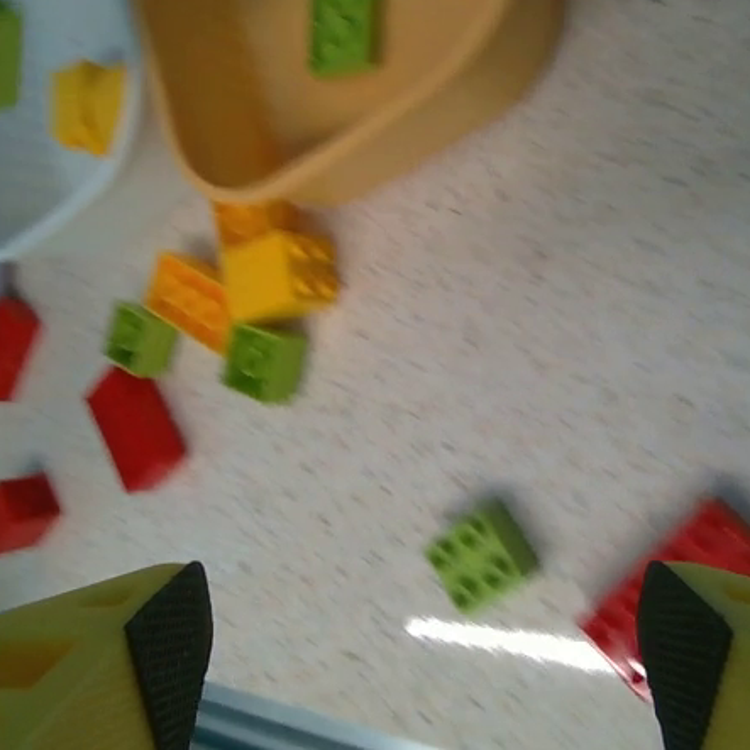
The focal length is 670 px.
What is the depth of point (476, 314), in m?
0.27
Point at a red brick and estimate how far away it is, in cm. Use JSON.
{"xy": [710, 535], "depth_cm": 20.5}
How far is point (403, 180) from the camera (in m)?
0.29
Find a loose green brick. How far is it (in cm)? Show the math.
Location: (483, 556)
Endpoints: (441, 578), (522, 529)
Size in the image = √((522 - 441)² + (578 - 529)²) = 95 px
Physical size ≈ 3.6 cm
Depth = focal length × physical size / size in the image = 670 × 3.6 / 95 = 25.4 cm
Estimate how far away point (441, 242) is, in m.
0.28
